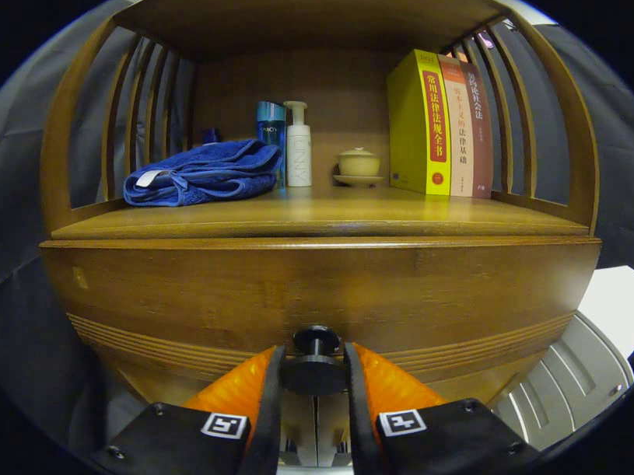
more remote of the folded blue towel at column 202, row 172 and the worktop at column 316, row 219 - The folded blue towel.
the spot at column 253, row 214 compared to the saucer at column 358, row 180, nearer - The spot at column 253, row 214.
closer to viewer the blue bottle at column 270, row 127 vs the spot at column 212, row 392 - The spot at column 212, row 392.
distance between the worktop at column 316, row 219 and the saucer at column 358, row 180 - 29.6 centimetres.
